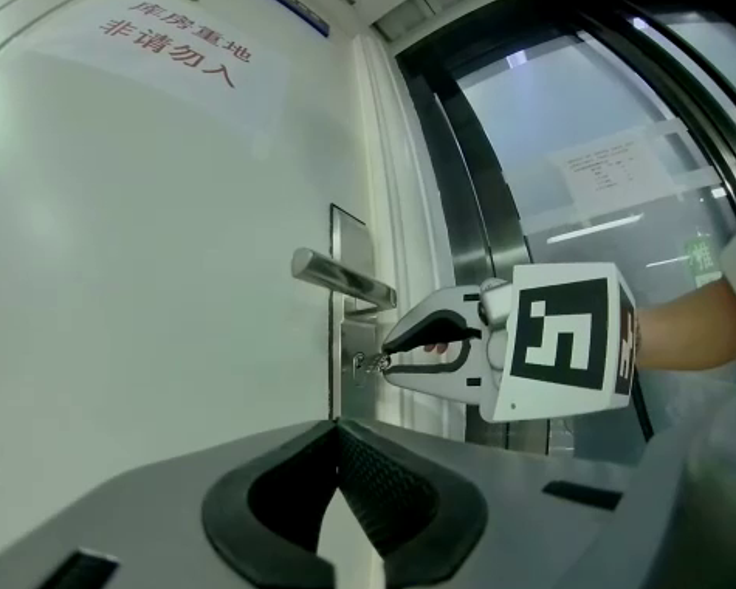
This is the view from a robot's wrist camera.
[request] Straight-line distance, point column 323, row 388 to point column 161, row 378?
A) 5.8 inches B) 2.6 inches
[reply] A)
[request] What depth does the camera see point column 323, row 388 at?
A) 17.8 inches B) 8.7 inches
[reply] B)
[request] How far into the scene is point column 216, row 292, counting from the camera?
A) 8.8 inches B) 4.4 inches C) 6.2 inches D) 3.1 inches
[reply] C)
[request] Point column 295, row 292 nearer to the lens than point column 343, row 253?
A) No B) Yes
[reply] B)
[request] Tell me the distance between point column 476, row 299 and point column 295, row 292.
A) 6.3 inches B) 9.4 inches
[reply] A)
